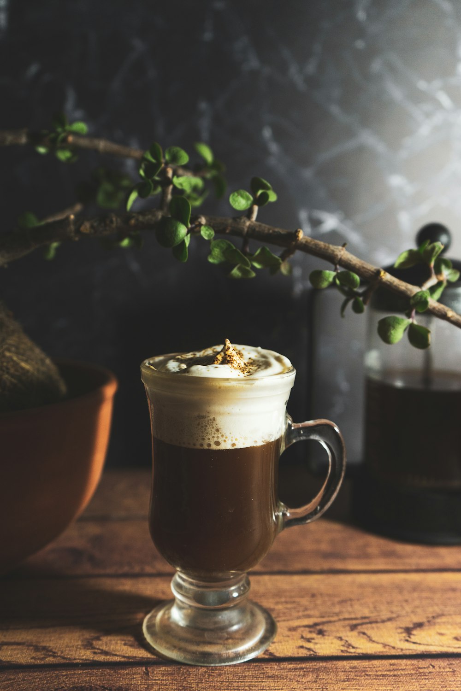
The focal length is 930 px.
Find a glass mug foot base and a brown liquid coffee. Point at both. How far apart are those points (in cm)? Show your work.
Glass mug foot base: pixel (209, 623), depth: about 46.4 cm
Brown liquid coffee: pixel (214, 506), depth: about 44.3 cm
Difference across the image: about 6.2 cm
Depth difference = 46.4 - 44.3 = 2.1 cm
Straight-line distance = sqrt(difference across the image^2 + depth difference^2) = sqrt(6.2^2 + 2.1^2) = 6.5 cm
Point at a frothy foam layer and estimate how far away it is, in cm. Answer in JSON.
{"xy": [219, 398], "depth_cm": 43.0}
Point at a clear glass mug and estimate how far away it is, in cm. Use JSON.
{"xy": [222, 506], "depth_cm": 44.4}
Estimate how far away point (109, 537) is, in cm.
56.8
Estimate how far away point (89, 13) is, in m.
0.63
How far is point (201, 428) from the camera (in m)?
0.44
